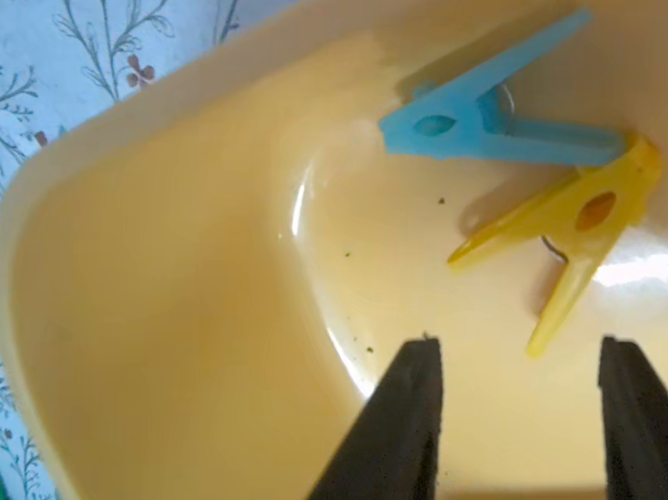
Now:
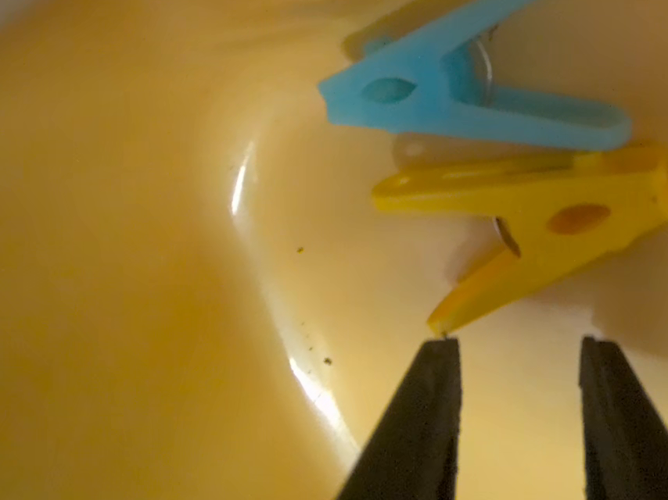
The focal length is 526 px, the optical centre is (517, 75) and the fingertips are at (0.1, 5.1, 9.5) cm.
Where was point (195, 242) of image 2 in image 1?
[261, 247]
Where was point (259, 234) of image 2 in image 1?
[312, 241]
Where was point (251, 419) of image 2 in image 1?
[308, 397]
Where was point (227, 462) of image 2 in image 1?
[291, 431]
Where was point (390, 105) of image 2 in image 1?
[436, 136]
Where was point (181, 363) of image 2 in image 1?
[254, 349]
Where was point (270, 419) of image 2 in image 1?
[323, 398]
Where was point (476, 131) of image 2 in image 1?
[505, 155]
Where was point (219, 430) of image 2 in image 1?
[284, 405]
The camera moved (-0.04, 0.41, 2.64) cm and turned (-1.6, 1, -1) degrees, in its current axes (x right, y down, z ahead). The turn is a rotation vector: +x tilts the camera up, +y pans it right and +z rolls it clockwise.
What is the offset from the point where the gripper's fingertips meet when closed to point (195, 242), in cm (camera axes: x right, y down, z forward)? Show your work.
In image 1: (261, 247)
Lens distortion: small
With the camera's turn undone = (261, 247) rotated by (1.6, -1, 1) degrees = (249, 228)
Shift in x = 249 − 195 = 54 px
Pixels from centre = 249 − 517 = -268 px
Depth = (focal length × move right − pixels from centre × move ahead) ÷ shift = (526 × (-0.04) − (-268) × 2.64) ÷ 54 = (-21.04 − (-707.52)) ÷ 54 = 686.48 ÷ 54 = 12.7 cm
Right of the camera ≈ -7.8 cm
Down from the camera ≈ 3.8 cm
From the fingertips = (right, down, depth) − fingertips = (-7.8, 3.8, 12.7) − (0.1, 5.1, 9.5) = (-7.9, -1.3, 3.2) cm
Would the fingertips close on that exact spot? no
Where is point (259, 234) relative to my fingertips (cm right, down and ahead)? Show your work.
In image 1: (312, 241)
Lens distortion: small
With the camera's turn undone = (312, 241) rotated by (1.6, -1, 1) degrees = (300, 222)
Shift in x = 300 − 259 = 41 px
Pixels from centre = 300 − 517 = -217 px
Depth = (focal length × move right − pixels from centre × move ahead) ÷ shift = (526 × (-0.04) − (-217) × 2.64) ÷ 41 = (-21.04 − (-572.88)) ÷ 41 = 551.84 ÷ 41 = 13.5 cm
Right of the camera ≈ -6.6 cm
Down from the camera ≈ 3.8 cm
From the fingertips = (right, down, depth) − fingertips = (-6.6, 3.8, 13.5) − (0.1, 5.1, 9.5) = (-6.7, -1.3, 4.0) cm
Would the fingertips close on that exact spot? no
